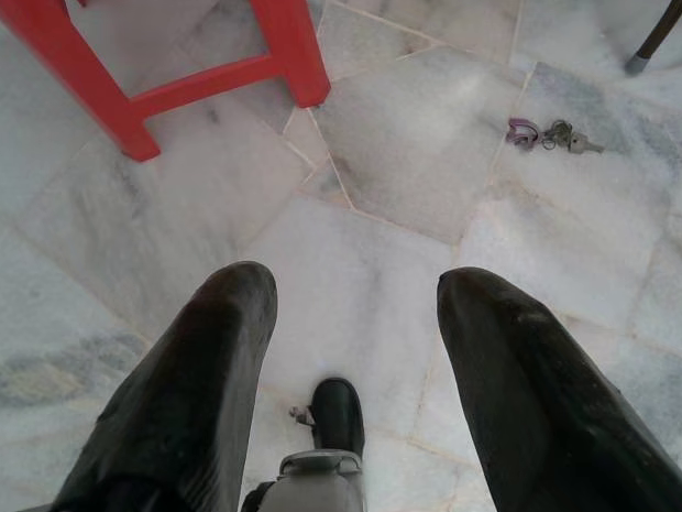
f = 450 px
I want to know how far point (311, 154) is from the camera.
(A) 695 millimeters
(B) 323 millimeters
A
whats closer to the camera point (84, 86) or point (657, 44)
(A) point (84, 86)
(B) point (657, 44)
A
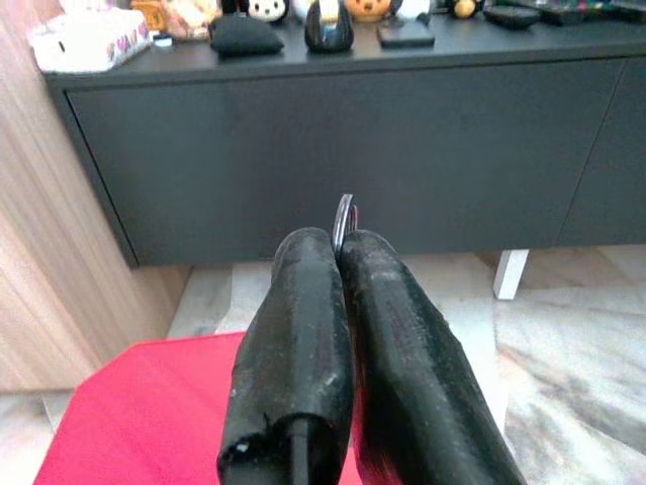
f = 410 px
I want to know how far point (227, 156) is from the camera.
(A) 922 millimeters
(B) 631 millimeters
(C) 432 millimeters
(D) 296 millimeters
B
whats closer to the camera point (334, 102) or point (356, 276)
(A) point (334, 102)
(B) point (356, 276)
B
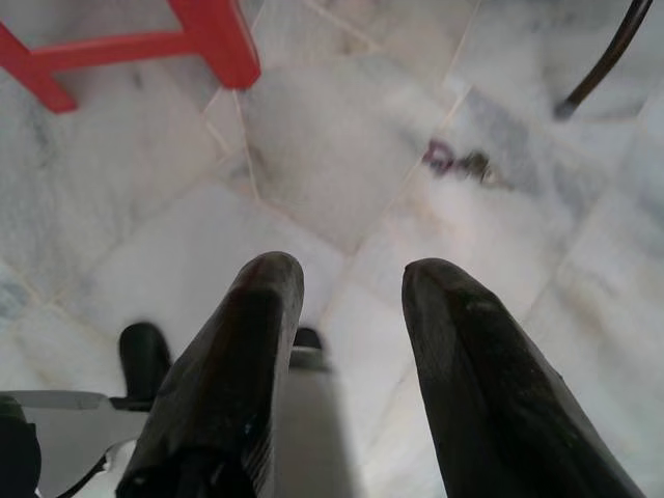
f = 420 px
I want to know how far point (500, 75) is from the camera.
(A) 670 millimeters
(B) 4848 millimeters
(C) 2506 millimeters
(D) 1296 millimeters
A
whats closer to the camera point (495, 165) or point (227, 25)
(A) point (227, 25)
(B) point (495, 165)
A
